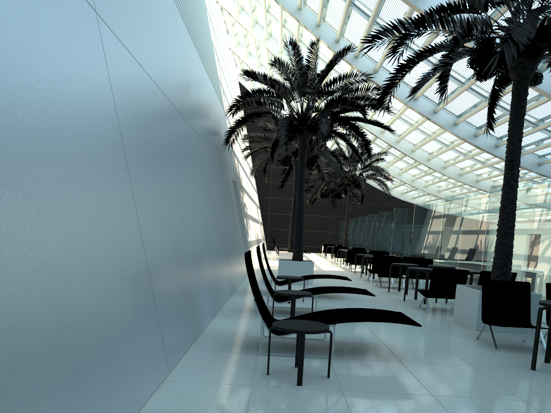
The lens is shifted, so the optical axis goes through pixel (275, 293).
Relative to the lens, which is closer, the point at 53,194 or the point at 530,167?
the point at 53,194

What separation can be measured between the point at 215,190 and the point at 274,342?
5.50 meters

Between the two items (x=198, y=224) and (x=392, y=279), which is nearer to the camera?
(x=198, y=224)

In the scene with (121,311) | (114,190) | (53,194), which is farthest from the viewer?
(114,190)

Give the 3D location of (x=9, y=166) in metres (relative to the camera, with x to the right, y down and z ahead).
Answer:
(-1.31, -0.63, 2.31)

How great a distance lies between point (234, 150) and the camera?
61.3 ft

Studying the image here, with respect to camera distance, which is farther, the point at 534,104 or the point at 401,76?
the point at 534,104

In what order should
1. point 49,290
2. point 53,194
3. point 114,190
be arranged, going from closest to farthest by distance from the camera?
point 49,290, point 53,194, point 114,190

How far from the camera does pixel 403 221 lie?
18.5 m

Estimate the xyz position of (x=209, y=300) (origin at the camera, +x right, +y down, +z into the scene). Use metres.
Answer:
(-1.03, 0.10, 7.30)

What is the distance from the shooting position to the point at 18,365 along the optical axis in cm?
212

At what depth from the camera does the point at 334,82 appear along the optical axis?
1303 cm

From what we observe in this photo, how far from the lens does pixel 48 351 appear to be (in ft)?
7.83

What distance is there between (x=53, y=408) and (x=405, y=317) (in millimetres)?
4396

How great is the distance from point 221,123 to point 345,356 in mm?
11634

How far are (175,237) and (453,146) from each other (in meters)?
19.0

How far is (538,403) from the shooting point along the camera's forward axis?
4202 mm

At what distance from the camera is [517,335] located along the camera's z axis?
7362 millimetres

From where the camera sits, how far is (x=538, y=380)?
16.1 feet

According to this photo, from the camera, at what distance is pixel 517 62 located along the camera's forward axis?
7.49 meters

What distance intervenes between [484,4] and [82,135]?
6.86 metres

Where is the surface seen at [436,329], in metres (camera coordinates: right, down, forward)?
(2.55, 0.57, 7.45)

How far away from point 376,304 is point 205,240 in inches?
161
